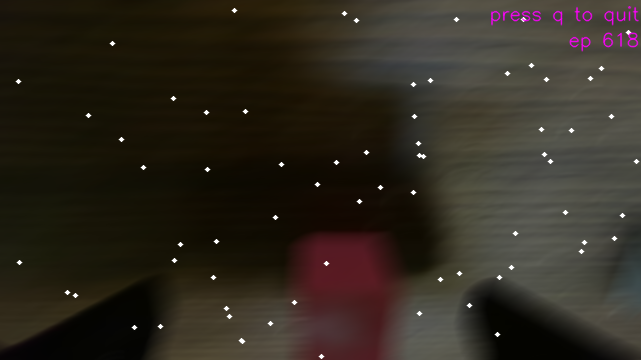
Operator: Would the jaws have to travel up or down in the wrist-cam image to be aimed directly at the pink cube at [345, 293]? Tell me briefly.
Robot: Go up.
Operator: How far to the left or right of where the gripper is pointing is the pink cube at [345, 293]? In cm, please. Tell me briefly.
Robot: It's 0.8 centimeters right.
